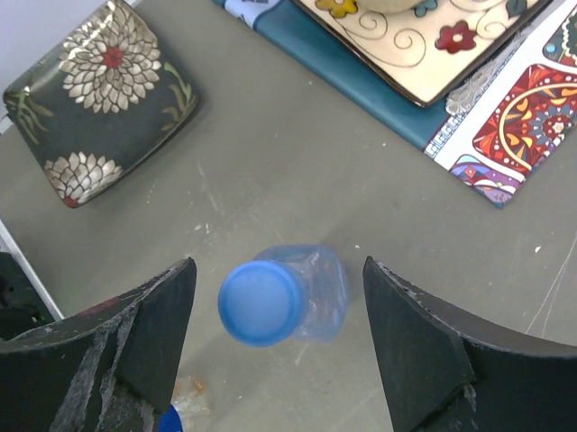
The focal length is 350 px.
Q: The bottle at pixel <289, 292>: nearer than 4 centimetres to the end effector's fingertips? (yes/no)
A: Yes
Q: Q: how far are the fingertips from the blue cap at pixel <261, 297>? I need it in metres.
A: Approximately 0.022 metres.
